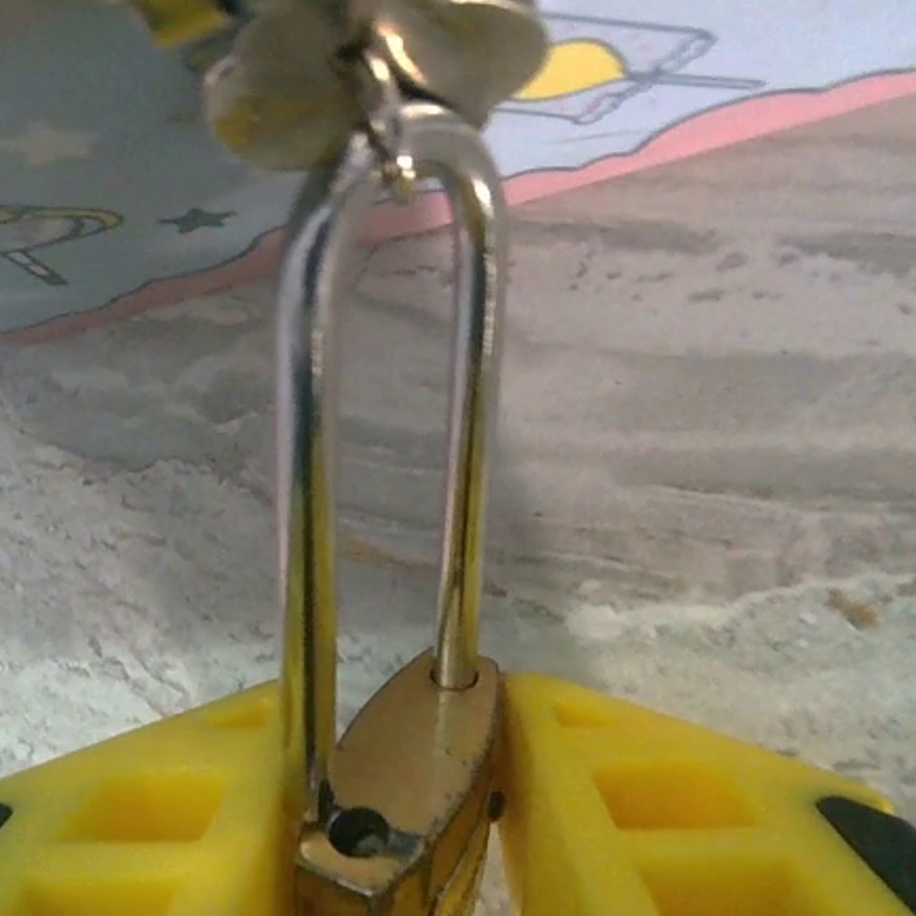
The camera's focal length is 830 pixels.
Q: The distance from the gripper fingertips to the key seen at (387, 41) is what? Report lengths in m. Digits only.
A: 0.072
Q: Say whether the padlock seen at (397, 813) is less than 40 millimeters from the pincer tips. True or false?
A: True
